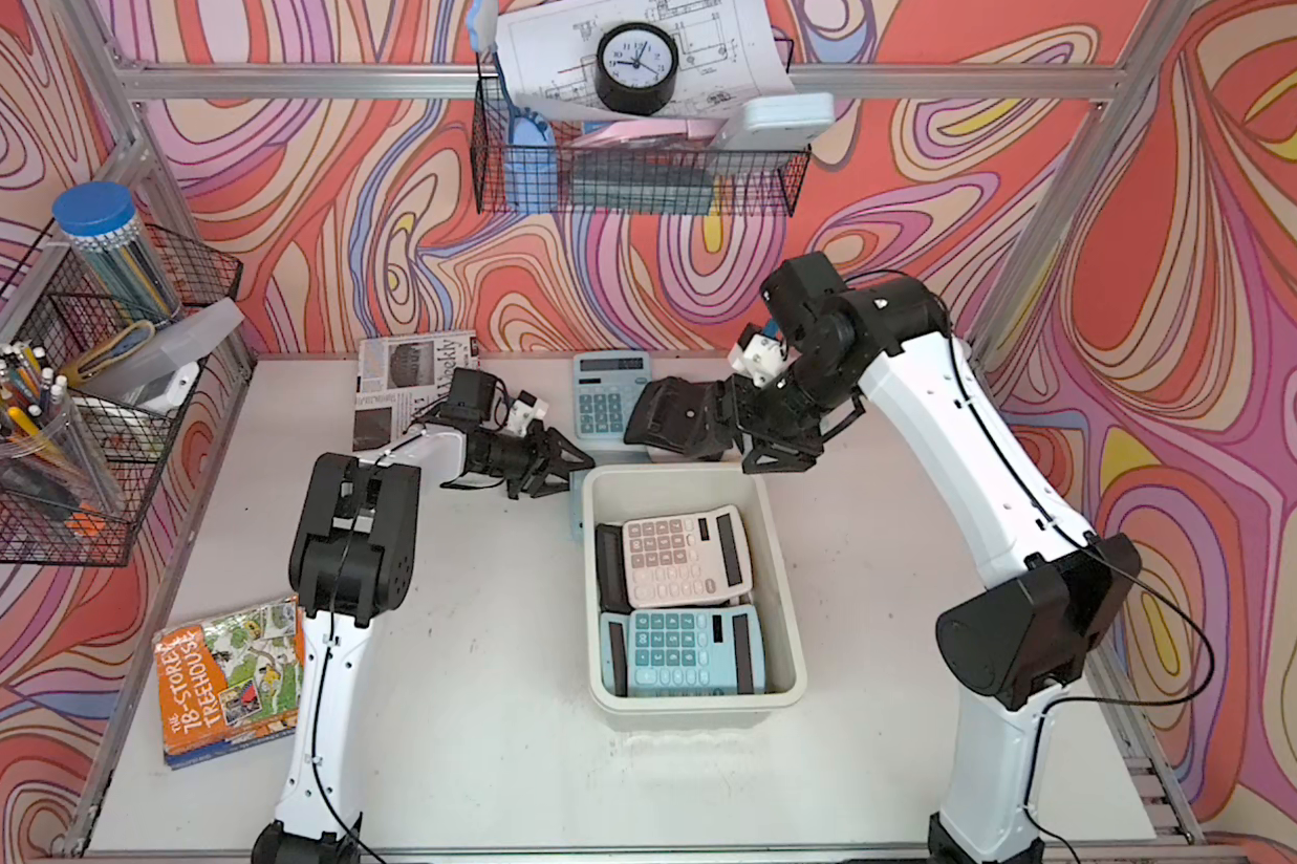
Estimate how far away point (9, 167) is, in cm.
75.7
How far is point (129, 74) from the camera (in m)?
0.884
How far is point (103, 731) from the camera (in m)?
0.905
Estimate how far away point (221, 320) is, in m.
0.748
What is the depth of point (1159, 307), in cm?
87.8
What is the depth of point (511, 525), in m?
1.021
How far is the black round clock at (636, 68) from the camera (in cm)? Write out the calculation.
Edges: (595, 68), (677, 68)
Actual size ≈ 8.6 cm
Apparent size = 677 - 595 = 82 px
Focal length ≈ 770 px
Distance = focal length · actual size / apparent size = 770 · 8.6 / 82 = 80.8 cm
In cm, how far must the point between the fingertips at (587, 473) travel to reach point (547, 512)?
7.6
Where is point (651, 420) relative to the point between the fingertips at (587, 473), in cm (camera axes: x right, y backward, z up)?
9.0, -2.4, 7.2
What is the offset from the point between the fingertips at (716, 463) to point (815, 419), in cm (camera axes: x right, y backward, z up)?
6.7, 11.7, 4.5
